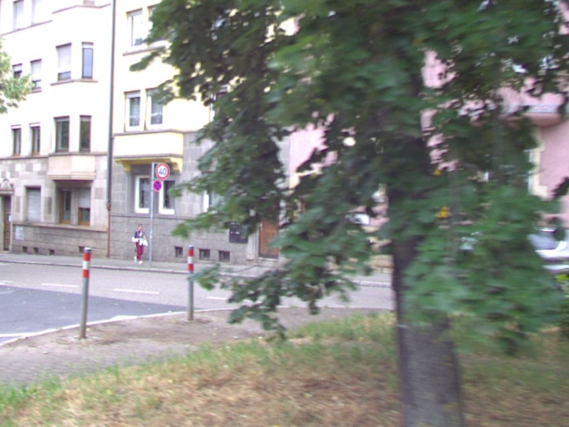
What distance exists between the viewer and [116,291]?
48.6 ft

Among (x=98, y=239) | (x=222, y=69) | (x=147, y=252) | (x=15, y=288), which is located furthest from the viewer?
(x=98, y=239)

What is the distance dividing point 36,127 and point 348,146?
98.1 feet

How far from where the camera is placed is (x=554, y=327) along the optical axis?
9036 millimetres

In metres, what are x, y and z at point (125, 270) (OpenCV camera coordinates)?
(-6.06, 2.08, 24.11)

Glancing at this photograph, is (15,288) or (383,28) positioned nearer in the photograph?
(383,28)

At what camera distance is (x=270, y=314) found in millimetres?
10779

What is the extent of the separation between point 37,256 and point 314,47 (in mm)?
31381

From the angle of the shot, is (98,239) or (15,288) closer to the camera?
(15,288)

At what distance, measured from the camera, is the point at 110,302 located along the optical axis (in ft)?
41.1

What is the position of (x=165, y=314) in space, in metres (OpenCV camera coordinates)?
(-1.98, 1.63, 10.61)

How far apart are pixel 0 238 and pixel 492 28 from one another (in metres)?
34.3

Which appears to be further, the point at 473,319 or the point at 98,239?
the point at 98,239

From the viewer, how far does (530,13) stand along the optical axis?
291 centimetres

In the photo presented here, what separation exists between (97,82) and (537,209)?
91.3 ft

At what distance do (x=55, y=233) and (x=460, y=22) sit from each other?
2942 cm

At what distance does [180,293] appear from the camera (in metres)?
14.7

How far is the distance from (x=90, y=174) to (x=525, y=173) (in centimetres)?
2679

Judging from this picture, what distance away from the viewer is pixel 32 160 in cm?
3156

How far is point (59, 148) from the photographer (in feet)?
96.7

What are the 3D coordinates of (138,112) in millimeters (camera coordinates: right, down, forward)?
(-6056, -4027, 26265)

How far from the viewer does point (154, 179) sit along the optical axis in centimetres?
2305

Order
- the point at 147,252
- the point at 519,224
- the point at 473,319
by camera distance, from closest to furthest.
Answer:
1. the point at 519,224
2. the point at 473,319
3. the point at 147,252
